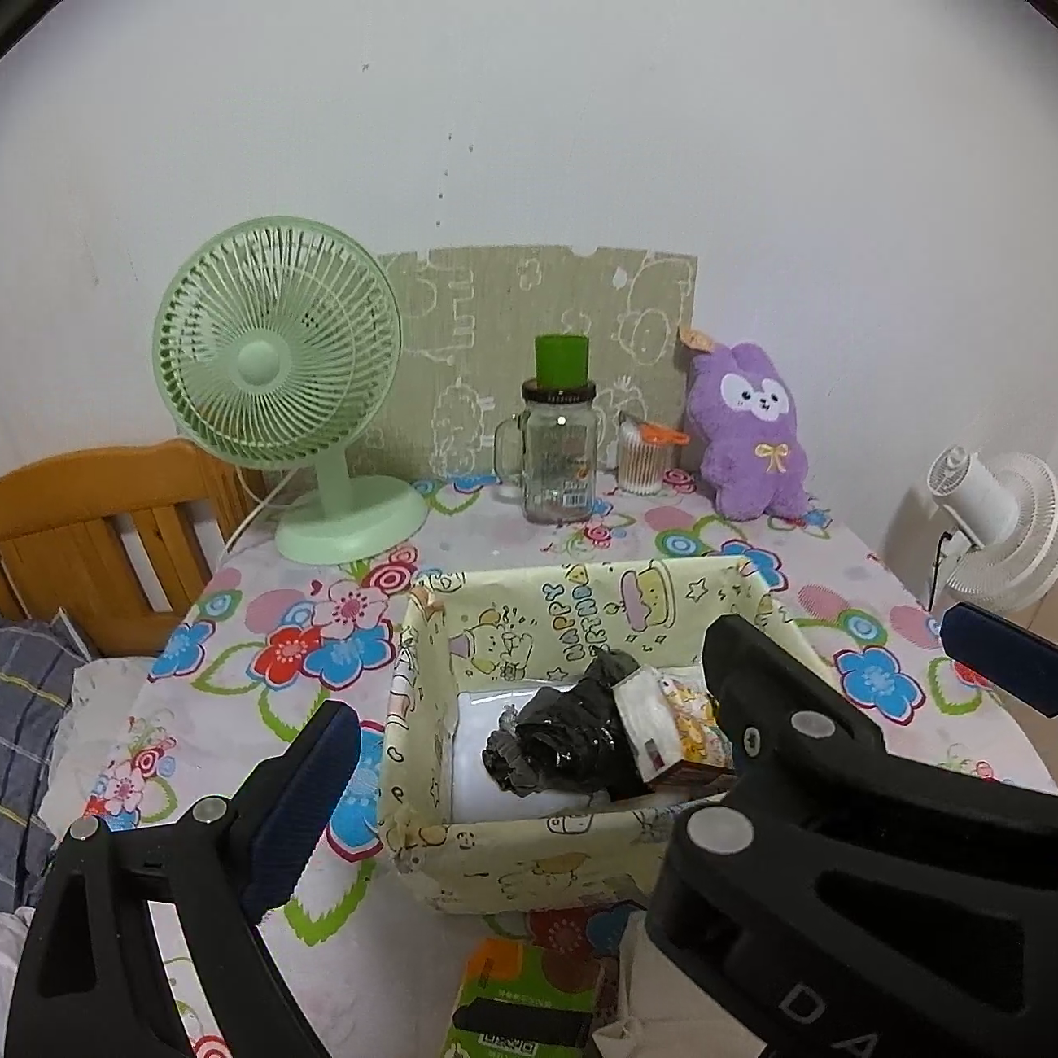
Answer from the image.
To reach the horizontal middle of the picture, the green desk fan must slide right.
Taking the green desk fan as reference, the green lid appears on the right side in the photo.
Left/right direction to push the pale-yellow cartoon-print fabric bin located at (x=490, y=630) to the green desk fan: left.
